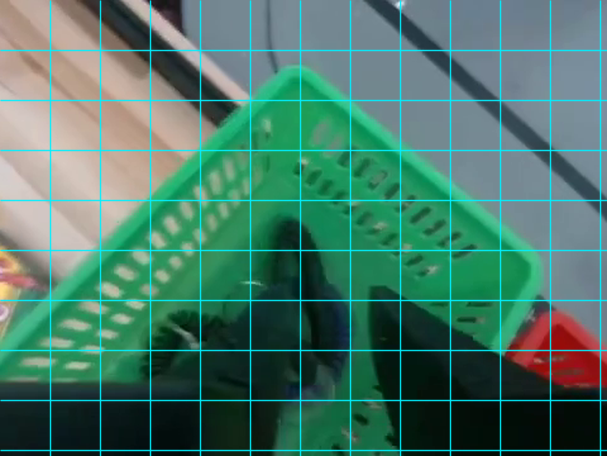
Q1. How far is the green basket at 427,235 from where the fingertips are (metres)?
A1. 0.066 meters

